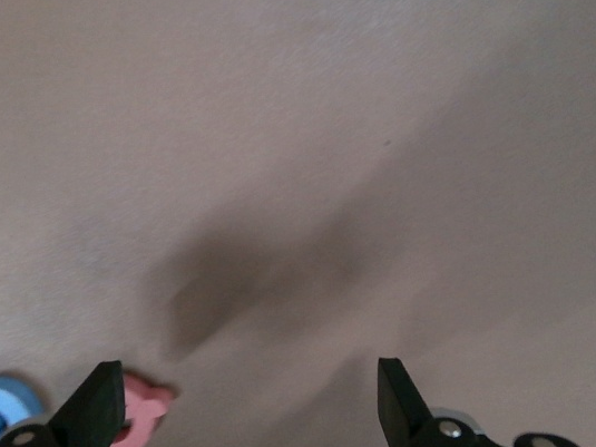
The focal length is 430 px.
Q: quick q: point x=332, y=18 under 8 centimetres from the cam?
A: no
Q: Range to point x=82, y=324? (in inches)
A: The depth is 6.6 inches.
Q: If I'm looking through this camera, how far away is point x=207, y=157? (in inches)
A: Point x=207, y=157 sits about 6.2 inches away.
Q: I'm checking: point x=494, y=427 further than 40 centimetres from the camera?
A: no
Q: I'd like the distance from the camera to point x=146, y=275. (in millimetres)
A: It's roughly 165 millimetres from the lens.
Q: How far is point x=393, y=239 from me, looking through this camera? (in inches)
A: The camera is 6.5 inches from point x=393, y=239.
